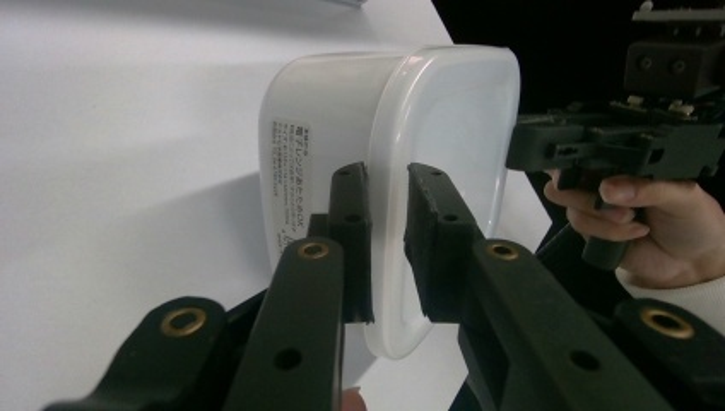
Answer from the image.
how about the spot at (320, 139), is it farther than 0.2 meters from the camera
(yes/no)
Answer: No
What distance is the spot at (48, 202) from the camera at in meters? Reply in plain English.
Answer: Seen from the camera, the spot at (48, 202) lies at a depth of 0.129 meters.
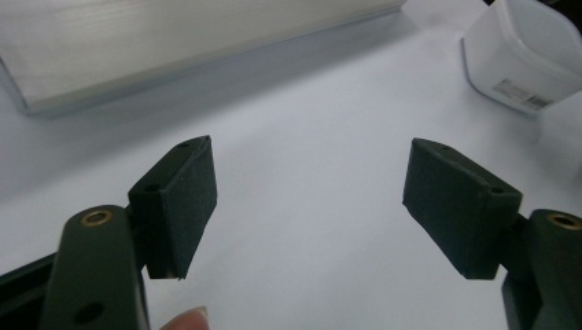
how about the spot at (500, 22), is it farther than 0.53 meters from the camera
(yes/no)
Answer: No
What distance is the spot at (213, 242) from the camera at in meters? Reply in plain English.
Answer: Seen from the camera, the spot at (213, 242) lies at a depth of 0.178 meters.
